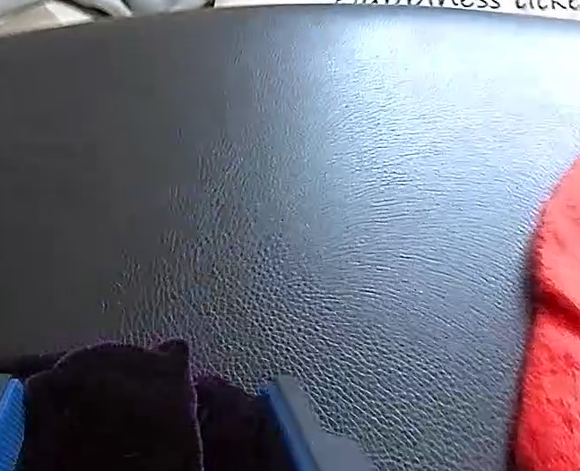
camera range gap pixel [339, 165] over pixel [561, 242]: 35mm.
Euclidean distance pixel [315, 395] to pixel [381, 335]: 28mm.
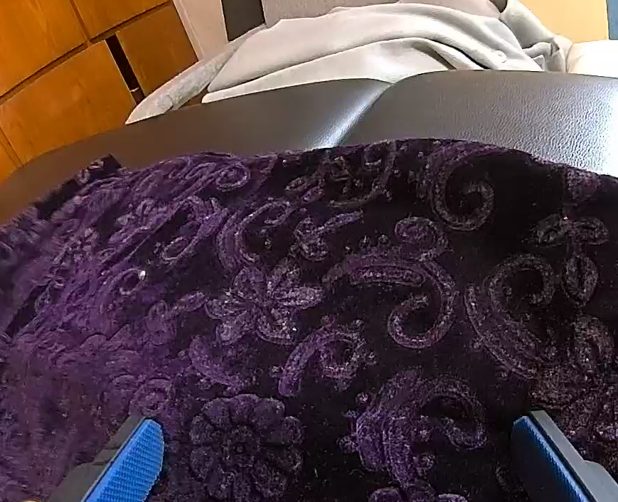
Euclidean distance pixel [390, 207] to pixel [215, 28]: 1454mm.
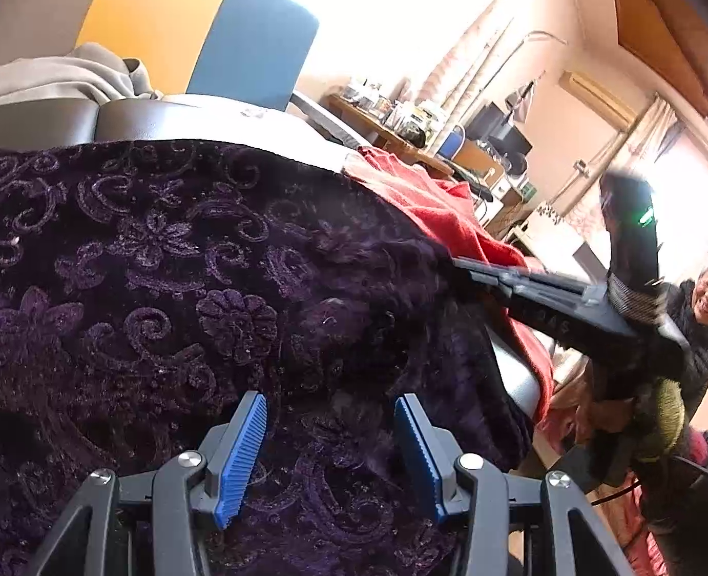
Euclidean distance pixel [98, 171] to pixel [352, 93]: 1444mm.
